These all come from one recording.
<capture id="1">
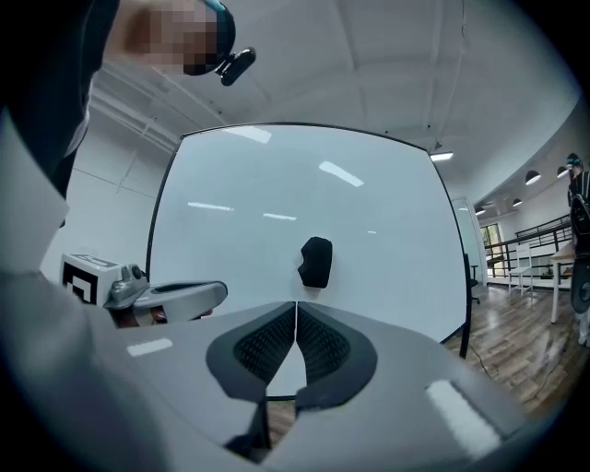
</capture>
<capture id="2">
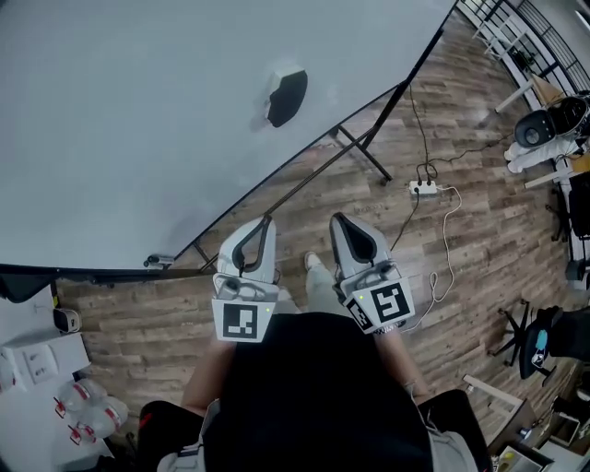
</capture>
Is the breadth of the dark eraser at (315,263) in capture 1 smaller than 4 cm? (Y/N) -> N
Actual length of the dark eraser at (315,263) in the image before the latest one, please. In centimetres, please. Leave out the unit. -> 11.9
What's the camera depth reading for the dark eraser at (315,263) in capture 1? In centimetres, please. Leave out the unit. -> 31.3
